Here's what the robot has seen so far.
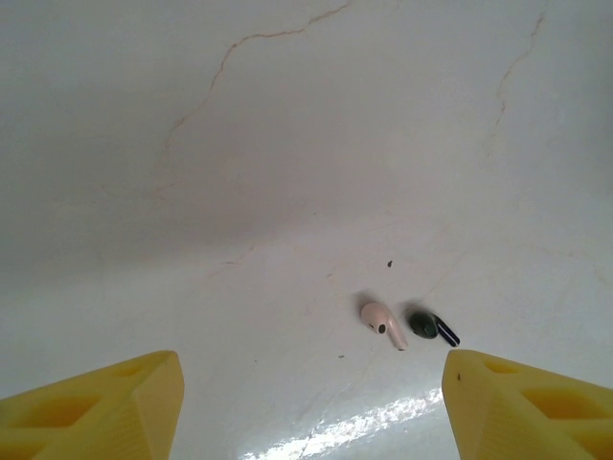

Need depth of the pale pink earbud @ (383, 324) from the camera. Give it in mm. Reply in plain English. Maybe 190mm.
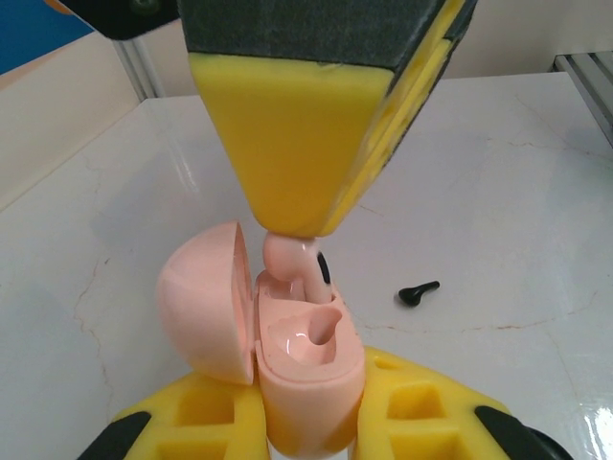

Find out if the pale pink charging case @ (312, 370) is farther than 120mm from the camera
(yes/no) no
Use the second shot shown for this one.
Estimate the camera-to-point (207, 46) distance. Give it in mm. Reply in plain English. Approximately 62mm.
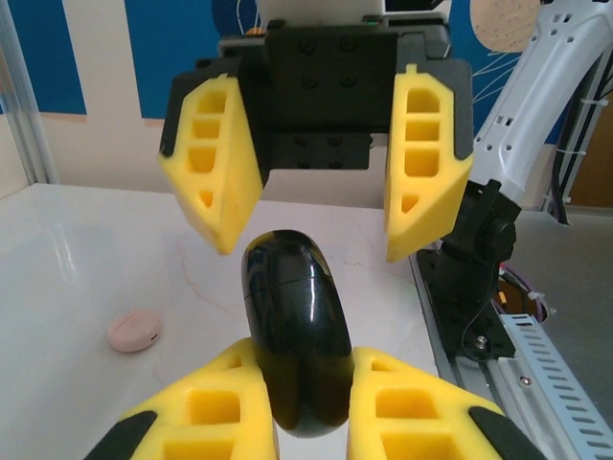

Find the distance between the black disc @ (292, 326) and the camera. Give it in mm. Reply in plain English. Around 71mm.
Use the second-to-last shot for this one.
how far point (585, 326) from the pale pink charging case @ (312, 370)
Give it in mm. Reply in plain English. roughly 255mm
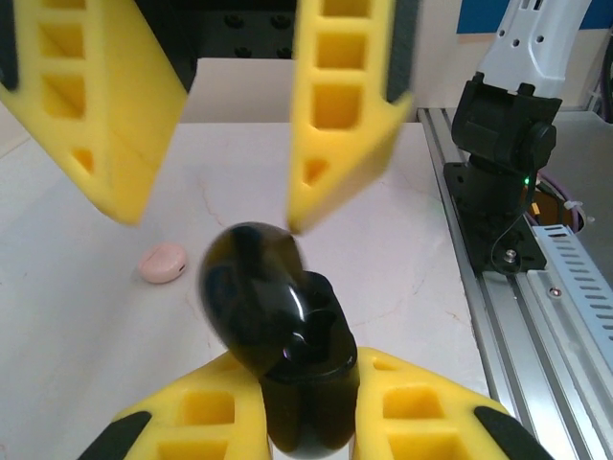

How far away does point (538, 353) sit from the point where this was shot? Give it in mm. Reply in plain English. It's roughly 301mm from the lens.
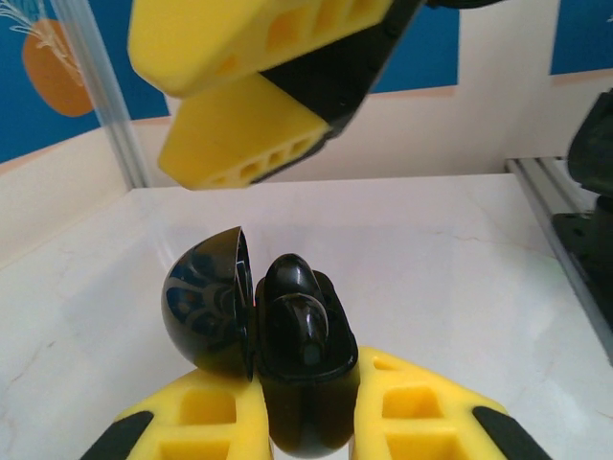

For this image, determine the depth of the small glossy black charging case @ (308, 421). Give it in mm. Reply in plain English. Estimated at 70mm.
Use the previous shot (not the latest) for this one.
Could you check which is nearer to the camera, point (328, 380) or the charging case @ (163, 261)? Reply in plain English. That would be point (328, 380).
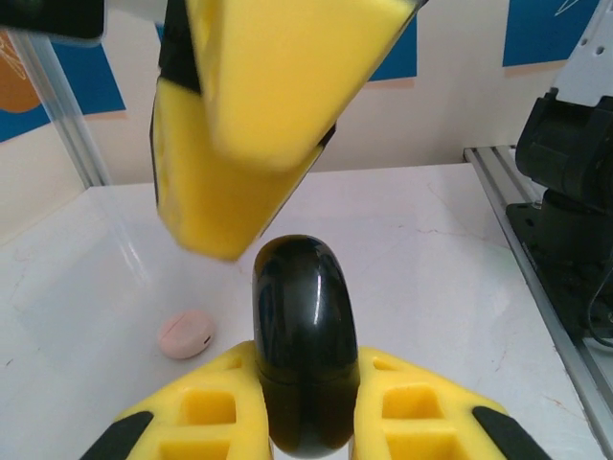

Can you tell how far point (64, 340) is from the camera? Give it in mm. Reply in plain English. Looks like 371mm.
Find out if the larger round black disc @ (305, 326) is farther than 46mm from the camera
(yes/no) yes
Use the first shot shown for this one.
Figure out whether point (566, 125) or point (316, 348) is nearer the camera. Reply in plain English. Point (316, 348) is closer.
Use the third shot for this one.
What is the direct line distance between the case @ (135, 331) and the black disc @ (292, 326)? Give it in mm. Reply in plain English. That's roughly 349mm.
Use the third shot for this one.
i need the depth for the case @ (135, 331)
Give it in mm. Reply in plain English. Roughly 367mm from the viewpoint.
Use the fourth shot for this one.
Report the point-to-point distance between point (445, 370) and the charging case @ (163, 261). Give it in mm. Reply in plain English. Just about 279mm.
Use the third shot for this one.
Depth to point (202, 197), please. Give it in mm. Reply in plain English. 127mm or so.
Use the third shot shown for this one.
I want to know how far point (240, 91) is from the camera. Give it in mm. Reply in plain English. 145mm from the camera.
